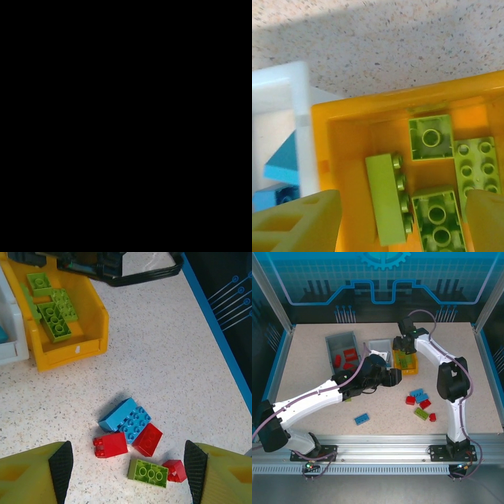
- Does the extended centerline of the gripper come within 0.04 m of the white bin located at (300, 93)?
- No
- Along the approach axis only, how far from the fingertips to the white bin located at (300, 93) in meters?
- 0.050 m
